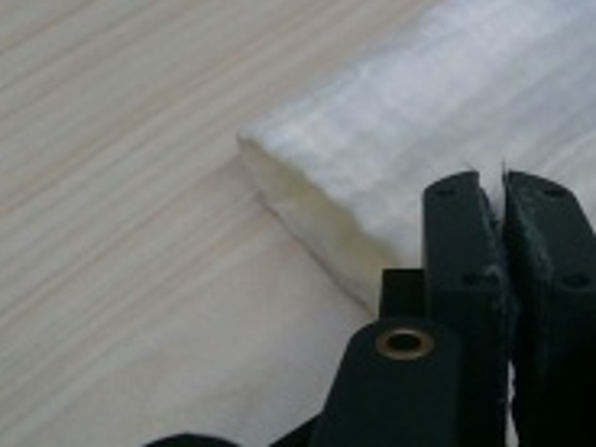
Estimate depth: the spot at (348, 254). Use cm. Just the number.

16.4

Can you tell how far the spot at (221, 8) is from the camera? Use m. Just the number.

0.222

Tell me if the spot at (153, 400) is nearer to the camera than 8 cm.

no

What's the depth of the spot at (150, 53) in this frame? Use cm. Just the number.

21.6

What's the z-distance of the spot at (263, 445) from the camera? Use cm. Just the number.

15.4

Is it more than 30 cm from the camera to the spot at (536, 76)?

no

